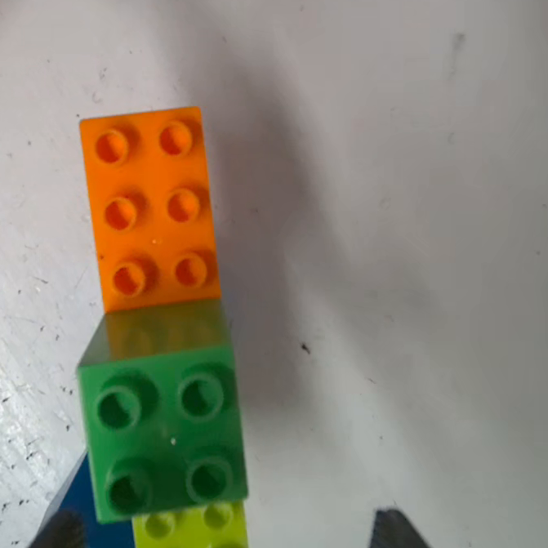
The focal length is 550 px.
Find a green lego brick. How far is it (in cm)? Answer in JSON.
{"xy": [158, 367], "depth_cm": 11.0}
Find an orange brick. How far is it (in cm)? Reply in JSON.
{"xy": [147, 171], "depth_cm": 14.1}
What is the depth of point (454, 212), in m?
0.21
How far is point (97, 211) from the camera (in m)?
0.14
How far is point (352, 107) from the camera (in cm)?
20.4
